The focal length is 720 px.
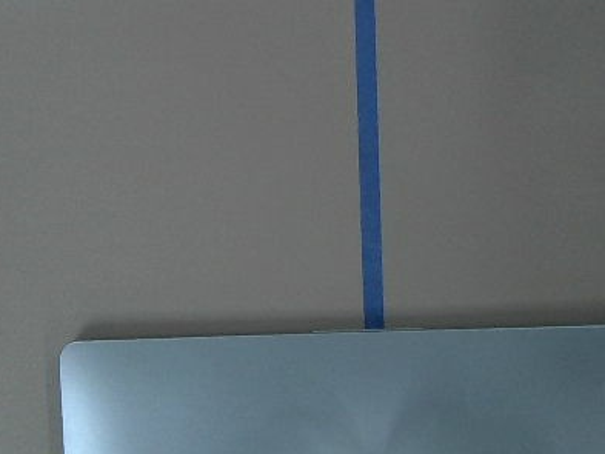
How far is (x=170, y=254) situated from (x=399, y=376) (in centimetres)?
12.6

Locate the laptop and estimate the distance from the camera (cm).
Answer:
(251, 433), 35.3 cm

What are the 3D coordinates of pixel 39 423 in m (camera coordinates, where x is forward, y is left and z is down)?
(0.358, 0.133, 0.100)

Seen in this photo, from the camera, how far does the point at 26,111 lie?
0.345 metres

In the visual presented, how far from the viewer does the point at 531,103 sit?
0.354m

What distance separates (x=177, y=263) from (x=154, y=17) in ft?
0.403

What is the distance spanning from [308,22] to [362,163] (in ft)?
0.243

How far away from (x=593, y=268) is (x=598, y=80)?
9.0cm

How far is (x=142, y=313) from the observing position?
35.6 centimetres

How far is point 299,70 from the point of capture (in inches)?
13.72

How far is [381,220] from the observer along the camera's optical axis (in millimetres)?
356

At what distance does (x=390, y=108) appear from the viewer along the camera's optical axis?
35.2 cm

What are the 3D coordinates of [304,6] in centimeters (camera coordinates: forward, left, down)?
(34.6, -0.1, -10.7)

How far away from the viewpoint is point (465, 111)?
0.353 meters

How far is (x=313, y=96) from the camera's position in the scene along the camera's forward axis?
35.0 cm
